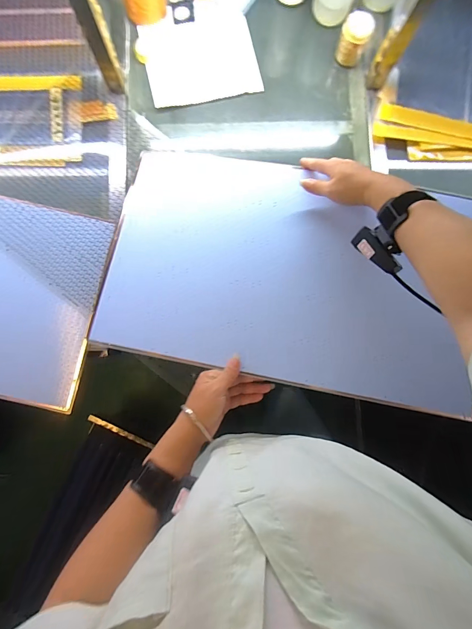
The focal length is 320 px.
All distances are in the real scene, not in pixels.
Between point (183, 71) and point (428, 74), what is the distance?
0.499 m

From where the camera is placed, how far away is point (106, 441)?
0.976 m

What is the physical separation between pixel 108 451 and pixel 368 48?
121.5 cm

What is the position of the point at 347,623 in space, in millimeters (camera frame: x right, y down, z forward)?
(62, 171, 178)

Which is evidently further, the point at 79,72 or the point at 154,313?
the point at 79,72

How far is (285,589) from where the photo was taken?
0.647 ft

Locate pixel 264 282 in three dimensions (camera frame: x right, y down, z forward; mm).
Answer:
(44, -50, 492)

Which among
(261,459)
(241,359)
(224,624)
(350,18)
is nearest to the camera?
(224,624)

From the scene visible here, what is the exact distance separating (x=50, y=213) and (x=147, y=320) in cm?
30.1

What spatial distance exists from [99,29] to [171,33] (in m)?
0.198

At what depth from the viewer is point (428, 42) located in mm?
649

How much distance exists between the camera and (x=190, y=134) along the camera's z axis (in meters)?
0.611

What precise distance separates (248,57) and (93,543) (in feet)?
2.712

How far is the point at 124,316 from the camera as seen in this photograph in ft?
1.624

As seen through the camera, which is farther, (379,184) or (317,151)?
(317,151)

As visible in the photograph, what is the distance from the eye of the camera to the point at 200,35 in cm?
62.7

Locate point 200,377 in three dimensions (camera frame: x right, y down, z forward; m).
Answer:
(-0.051, 0.091, 0.461)

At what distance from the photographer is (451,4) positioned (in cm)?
64.6

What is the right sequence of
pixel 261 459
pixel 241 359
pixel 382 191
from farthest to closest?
pixel 241 359 > pixel 382 191 > pixel 261 459

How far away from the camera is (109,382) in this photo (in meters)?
1.369

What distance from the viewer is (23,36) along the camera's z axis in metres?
0.630

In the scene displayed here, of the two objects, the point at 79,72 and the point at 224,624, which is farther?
the point at 79,72

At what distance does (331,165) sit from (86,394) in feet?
4.152
